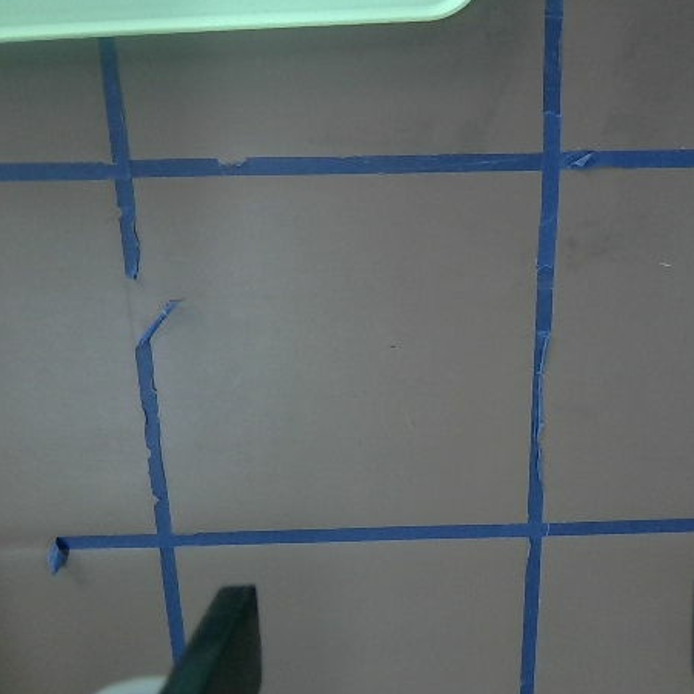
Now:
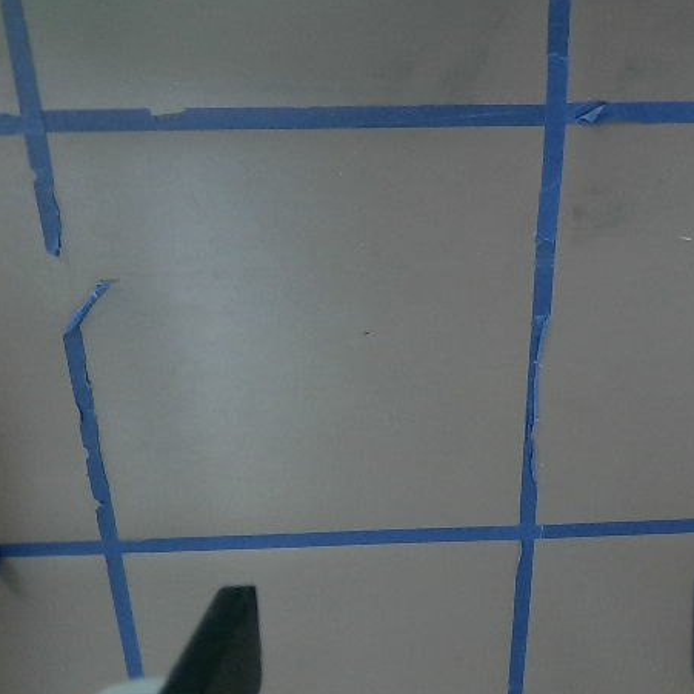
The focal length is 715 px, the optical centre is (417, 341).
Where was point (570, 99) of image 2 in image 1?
[563, 148]
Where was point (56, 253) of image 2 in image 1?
[133, 277]
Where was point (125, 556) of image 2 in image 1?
[177, 549]
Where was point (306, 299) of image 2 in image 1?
[342, 317]
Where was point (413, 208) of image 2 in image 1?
[432, 239]
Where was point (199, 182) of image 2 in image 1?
[255, 218]
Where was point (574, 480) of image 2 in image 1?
[576, 481]
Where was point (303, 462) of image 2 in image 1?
[336, 462]
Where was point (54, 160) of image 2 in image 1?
[137, 200]
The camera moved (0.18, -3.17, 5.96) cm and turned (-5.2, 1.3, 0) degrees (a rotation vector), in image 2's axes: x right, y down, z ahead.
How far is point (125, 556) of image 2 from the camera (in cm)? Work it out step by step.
In image 1: (177, 549)
Lens distortion: small
With the camera's turn undone = (177, 549) rotated by (5.2, -1.3, 0) degrees = (164, 482)
Parallax in y = 482 - 556 = -74 px
Pixels from centre = 482 - 341 = 141 px
Depth = (focal length · move down - pixels from centre · move ahead) / parallax = (715 · (-3.17) - 141 · 5.96) / (-74) = (-2266.55 - 840.36) / (-74) = -3106.91 / (-74) = 42.0 cm
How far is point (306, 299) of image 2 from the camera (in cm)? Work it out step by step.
In image 1: (342, 317)
Lens distortion: small
With the camera's turn undone = (342, 317) rotated by (5.2, -1.3, 0) degrees = (325, 252)
Parallax in y = 252 - 299 = -47 px
Pixels from centre = 252 - 341 = -89 px
Depth = (focal length · move down - pixels from centre · move ahead) / parallax = (715 · (-3.17) - (-89) · 5.96) / (-47) = (-2266.55 - (-530.44)) / (-47) = -1736.11 / (-47) = 36.9 cm
